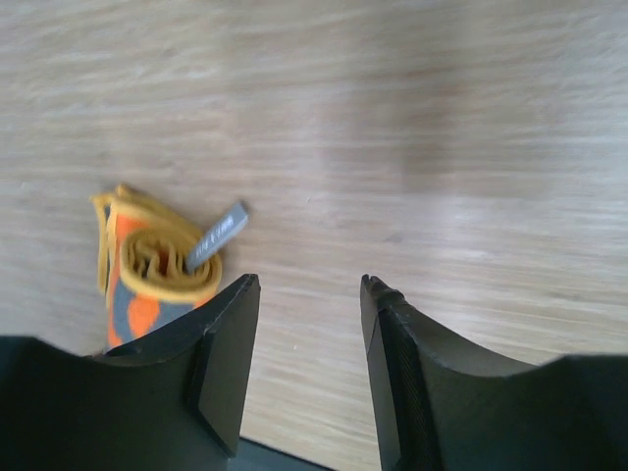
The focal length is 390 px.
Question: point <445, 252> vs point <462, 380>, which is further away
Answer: point <445, 252>

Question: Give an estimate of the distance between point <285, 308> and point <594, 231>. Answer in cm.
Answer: 17.8 centimeters

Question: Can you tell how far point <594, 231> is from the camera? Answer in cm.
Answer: 15.9 centimeters

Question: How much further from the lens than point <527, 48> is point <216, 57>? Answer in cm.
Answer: 5.0 centimeters

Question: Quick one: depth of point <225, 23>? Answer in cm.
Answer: 17.8 centimeters

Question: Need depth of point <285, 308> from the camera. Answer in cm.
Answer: 26.0 centimeters

